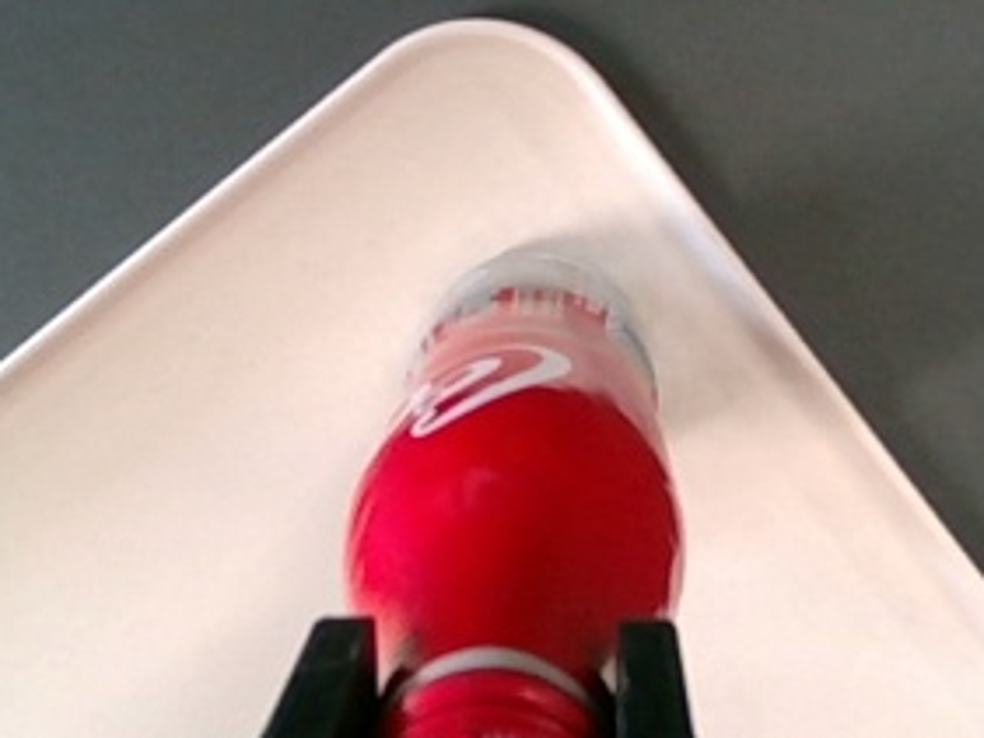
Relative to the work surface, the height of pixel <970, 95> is 0 millimetres.
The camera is 302 millimetres above the work surface.
